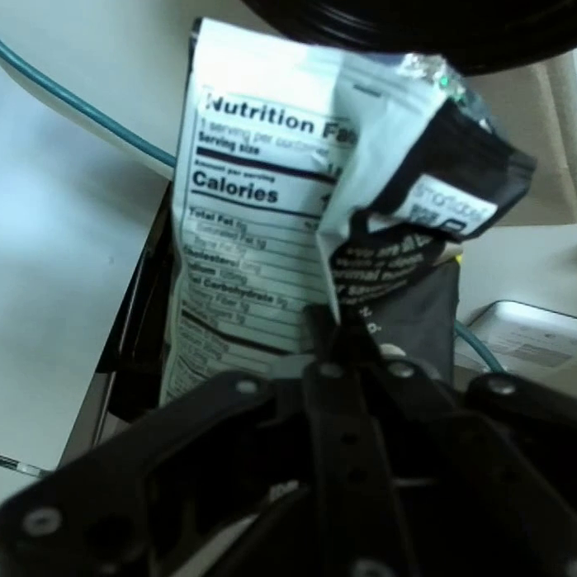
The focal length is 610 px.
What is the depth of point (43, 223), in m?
1.044
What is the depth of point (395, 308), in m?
0.161
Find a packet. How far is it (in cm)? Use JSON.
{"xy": [348, 169], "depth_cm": 13.9}
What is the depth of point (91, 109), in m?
0.453
